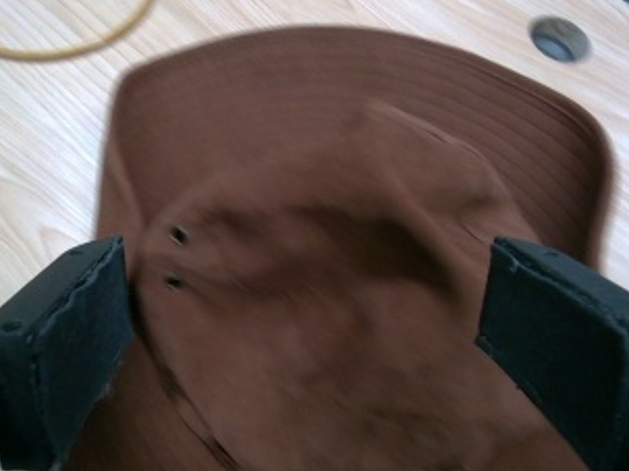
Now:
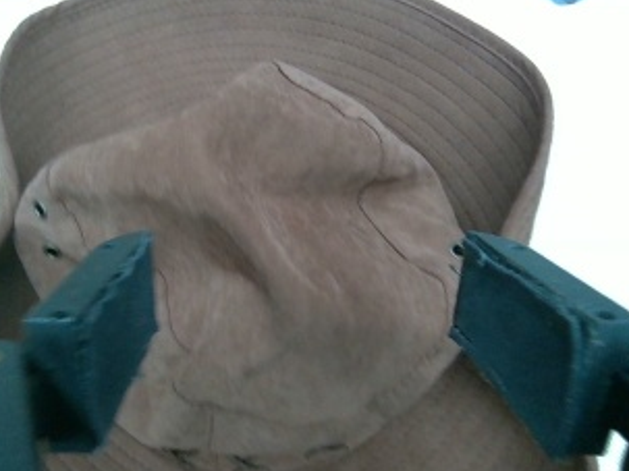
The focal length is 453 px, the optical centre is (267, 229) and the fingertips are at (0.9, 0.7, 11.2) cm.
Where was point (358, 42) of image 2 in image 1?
[416, 93]
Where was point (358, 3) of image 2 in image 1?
[413, 59]
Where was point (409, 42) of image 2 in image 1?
[464, 93]
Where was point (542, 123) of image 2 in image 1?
[598, 153]
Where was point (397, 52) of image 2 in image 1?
[452, 101]
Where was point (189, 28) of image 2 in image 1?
[262, 83]
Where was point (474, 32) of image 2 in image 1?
[520, 82]
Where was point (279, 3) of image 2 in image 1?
[343, 60]
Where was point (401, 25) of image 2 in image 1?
[455, 79]
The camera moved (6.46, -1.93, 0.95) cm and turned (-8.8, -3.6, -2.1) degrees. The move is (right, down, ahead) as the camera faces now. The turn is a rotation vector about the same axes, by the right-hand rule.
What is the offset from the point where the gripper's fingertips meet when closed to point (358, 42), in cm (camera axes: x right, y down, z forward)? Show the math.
Same point in image 1: (416, 93)
Lens distortion: small
With the camera's turn undone = (416, 93) rotated by (8.8, 3.6, 2.1) degrees = (465, 15)
Shift in x = 465 - 358 = 107 px
Pixels from centre = 465 - 267 = 198 px
Depth = (focal length * move right - pixels from centre * move ahead) / shift = (453 * 6.46 - 198 * 0.95) / 107 = (2926.38 - 188.1) / 107 = 2738.28 / 107 = 25.6 cm
Right of the camera = (x - centre x) * depth / focal length = (358 - 267) * 25.6 / 453 = 5.1 cm
Down from the camera = (y - centre y) * depth / focal length = (42 - 229) * 25.6 / 453 = -10.6 cm
Offset = (right, down, depth) - fingertips = (5.1, -10.6, 25.6) - (0.9, 0.7, 11.2) = (4.2, -11.3, 14.4) cm
Between the fingers? no
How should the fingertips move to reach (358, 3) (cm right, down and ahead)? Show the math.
Same point in image 1: (413, 59)
Lens distortion: small
With the camera's turn undone = (413, 59) rotated by (8.8, 3.6, 2.1) degrees = (466, -25)
Shift in x = 466 - 358 = 108 px
Pixels from centre = 466 - 267 = 199 px
Depth = (focal length * move right - pixels from centre * move ahead) / shift = (453 * 6.46 - 199 * 0.95) / 108 = (2926.38 - 189.05) / 108 = 2737.33 / 108 = 25.3 cm
Right of the camera = (x - centre x) * depth / focal length = (358 - 267) * 25.3 / 453 = 5.1 cm
Down from the camera = (y - centre y) * depth / focal length = (3 - 229) * 25.3 / 453 = -12.6 cm
Offset = (right, down, depth) - fingertips = (5.1, -12.6, 25.3) - (0.9, 0.7, 11.2) = (4.2, -13.3, 14.1) cm
Between the fingers? no
